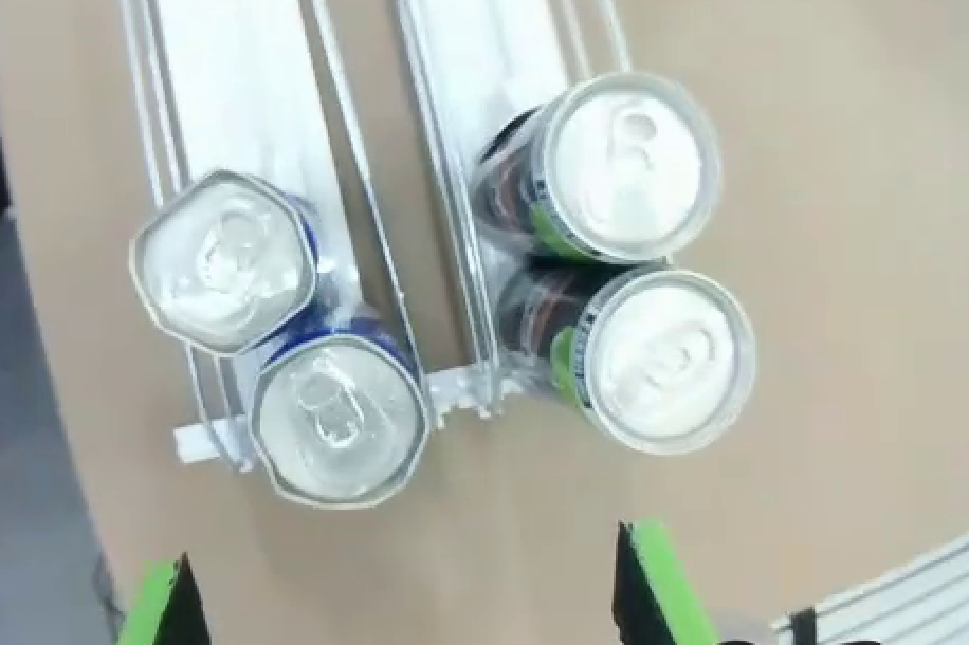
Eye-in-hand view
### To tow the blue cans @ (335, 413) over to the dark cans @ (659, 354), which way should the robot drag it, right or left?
Right.

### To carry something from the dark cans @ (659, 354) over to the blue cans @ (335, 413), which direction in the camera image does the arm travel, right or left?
Left.

